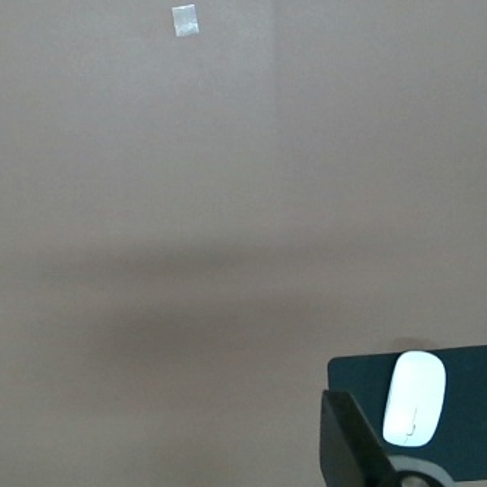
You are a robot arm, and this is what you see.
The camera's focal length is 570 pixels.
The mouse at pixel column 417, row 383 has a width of 60 mm.
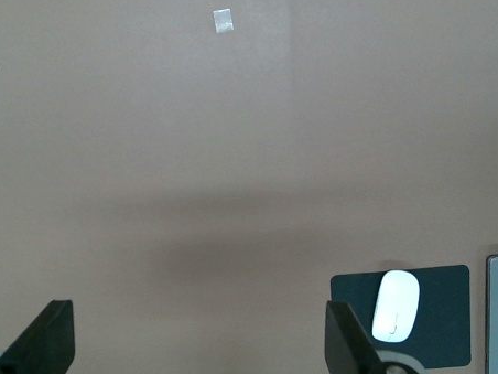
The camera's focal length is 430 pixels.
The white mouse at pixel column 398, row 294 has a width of 62 mm.
